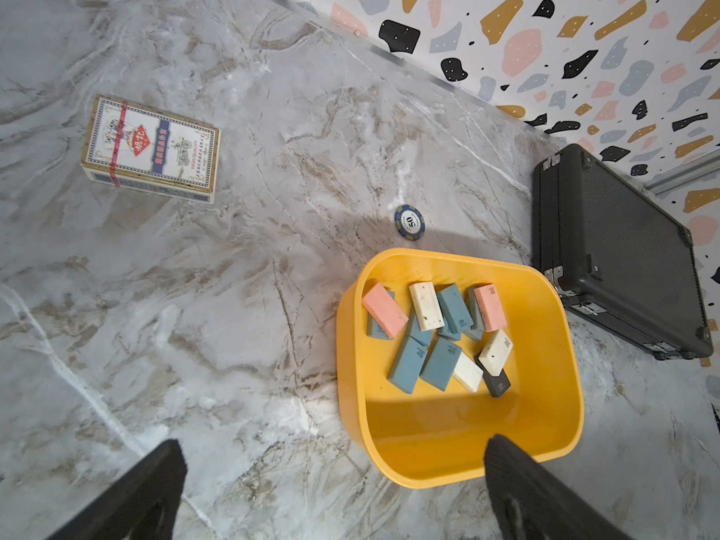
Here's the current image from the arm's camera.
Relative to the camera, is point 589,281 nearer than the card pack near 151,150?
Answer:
No
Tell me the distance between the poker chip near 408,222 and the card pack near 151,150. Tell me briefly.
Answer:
It comes to 25.1 cm.
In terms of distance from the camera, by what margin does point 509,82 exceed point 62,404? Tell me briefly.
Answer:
Looks like 32.6 cm.
